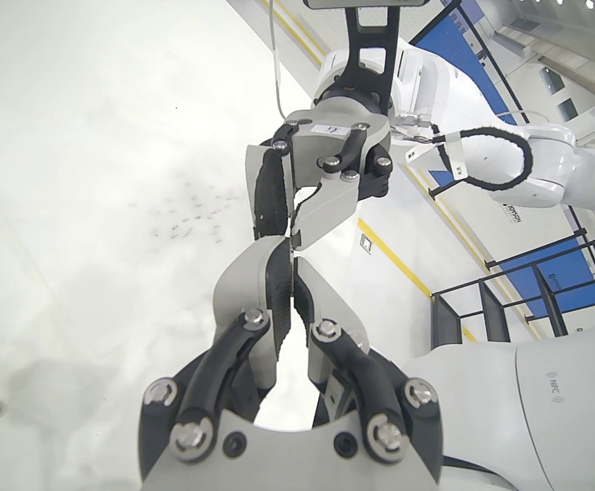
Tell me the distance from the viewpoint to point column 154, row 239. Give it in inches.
9.8
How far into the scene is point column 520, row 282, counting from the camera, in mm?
3831
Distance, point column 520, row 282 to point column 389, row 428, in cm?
506.0
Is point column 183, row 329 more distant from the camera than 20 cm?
yes
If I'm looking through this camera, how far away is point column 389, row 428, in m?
0.058
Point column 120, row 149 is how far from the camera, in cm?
26.2
